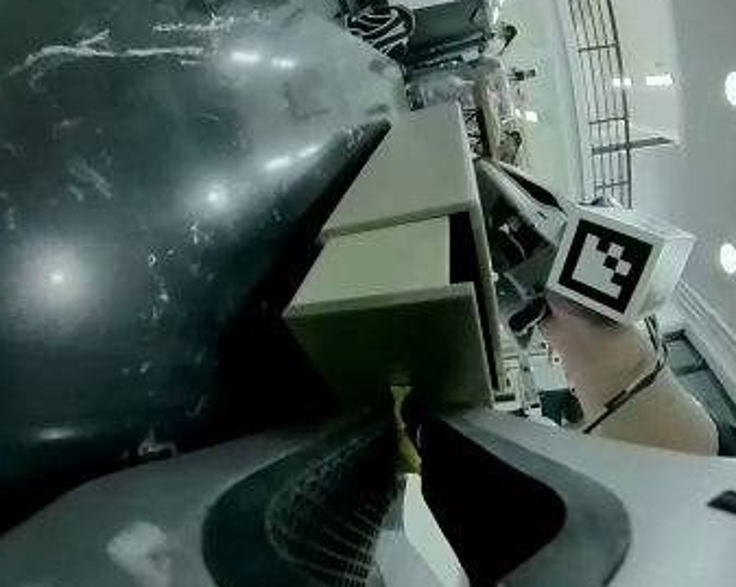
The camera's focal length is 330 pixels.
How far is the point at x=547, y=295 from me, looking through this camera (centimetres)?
Approximately 24.8 cm
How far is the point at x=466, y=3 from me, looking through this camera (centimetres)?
Approximately 191.4 cm
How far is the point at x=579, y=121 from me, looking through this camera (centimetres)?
Approximately 454.0 cm
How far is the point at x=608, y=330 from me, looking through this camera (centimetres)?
Approximately 21.4 cm
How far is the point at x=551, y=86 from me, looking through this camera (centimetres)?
Approximately 447.0 cm
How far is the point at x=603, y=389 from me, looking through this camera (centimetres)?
Approximately 22.4 cm
